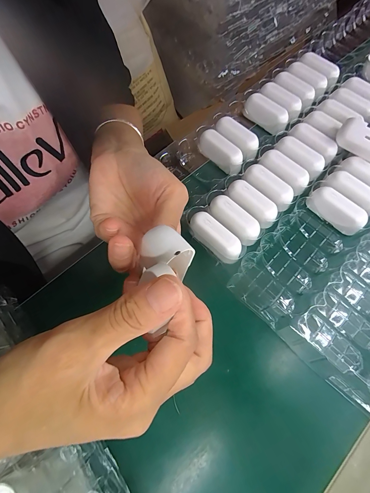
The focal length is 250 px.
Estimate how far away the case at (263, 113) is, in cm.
33.3
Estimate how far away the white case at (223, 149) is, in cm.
30.8
